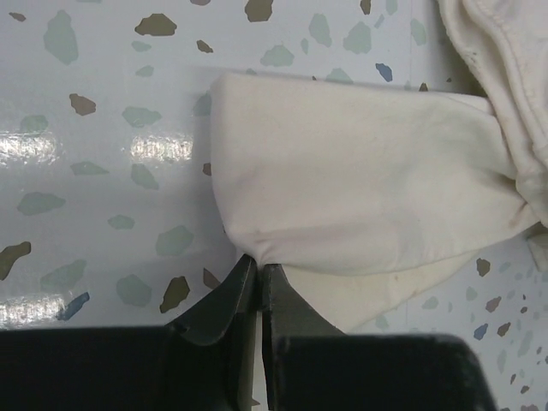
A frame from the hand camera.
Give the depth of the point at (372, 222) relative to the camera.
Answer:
20.5 centimeters.
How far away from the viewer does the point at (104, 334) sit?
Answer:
3.4 centimeters.
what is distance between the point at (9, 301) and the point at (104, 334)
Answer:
15.1 centimeters.
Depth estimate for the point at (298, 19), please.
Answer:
19.1 centimeters.
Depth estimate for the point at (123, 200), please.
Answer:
16.0 centimeters.
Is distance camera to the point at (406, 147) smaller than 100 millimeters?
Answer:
No.
